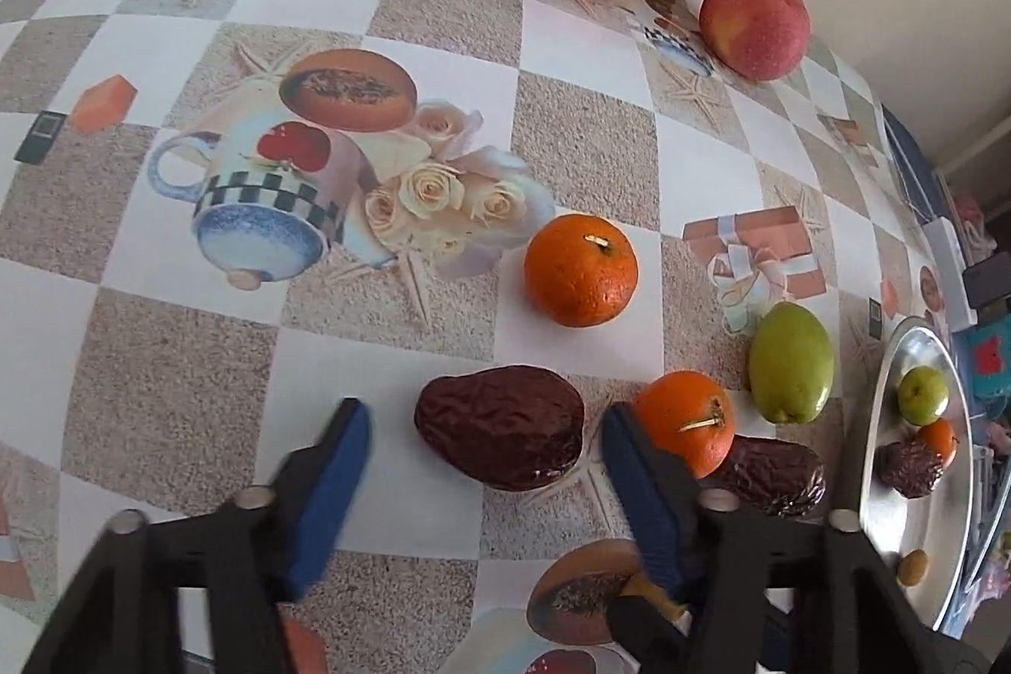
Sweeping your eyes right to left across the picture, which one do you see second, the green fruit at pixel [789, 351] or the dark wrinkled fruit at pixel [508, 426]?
The dark wrinkled fruit.
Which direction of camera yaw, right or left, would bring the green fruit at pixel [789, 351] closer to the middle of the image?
Right.
